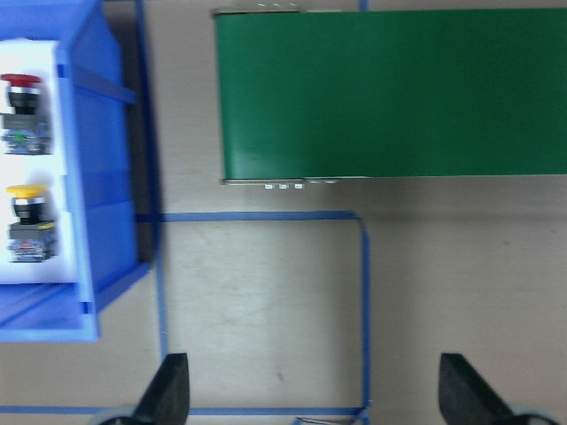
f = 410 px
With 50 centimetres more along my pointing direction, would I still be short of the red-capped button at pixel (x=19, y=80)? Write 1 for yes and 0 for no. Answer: 0
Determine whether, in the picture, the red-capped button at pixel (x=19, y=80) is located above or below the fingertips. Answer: In the picture, the red-capped button at pixel (x=19, y=80) is above the fingertips.
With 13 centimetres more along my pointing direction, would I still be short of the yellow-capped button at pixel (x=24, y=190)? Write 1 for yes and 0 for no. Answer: 1
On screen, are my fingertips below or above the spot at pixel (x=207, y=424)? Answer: In the camera image, the fingertips are above the spot at pixel (x=207, y=424).
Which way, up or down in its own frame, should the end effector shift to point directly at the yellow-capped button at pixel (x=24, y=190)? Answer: Move the gripper up.
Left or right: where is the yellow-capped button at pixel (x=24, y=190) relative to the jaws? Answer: The yellow-capped button at pixel (x=24, y=190)? left.
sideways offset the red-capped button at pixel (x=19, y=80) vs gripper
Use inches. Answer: Roughly 10.7 inches left.
